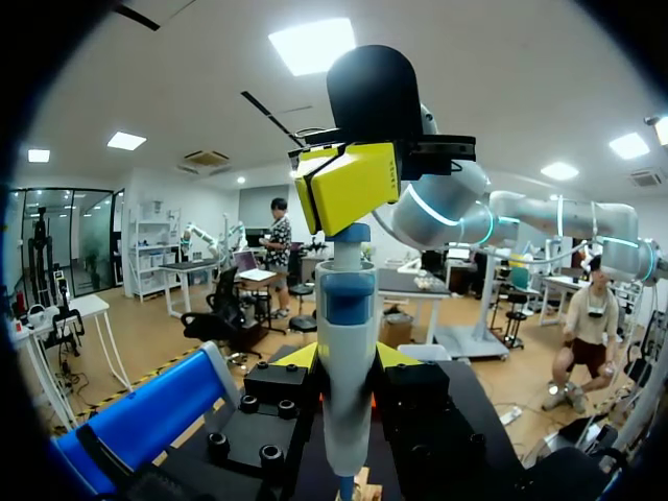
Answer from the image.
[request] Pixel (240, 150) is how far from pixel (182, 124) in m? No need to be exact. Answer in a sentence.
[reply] I'd say 1.3 metres.
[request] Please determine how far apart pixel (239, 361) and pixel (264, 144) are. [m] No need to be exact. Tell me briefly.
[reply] Just about 3.1 metres.
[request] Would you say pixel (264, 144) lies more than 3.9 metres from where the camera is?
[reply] no
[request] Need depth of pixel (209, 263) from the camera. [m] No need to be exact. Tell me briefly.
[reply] Around 2.8 metres.
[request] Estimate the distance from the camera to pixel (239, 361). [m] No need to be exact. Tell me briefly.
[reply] 1.7 metres.
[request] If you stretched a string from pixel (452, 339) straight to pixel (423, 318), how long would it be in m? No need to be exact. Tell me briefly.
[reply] Estimated: 0.9 metres.
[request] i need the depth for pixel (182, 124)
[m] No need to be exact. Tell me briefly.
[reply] Looks like 1.8 metres.
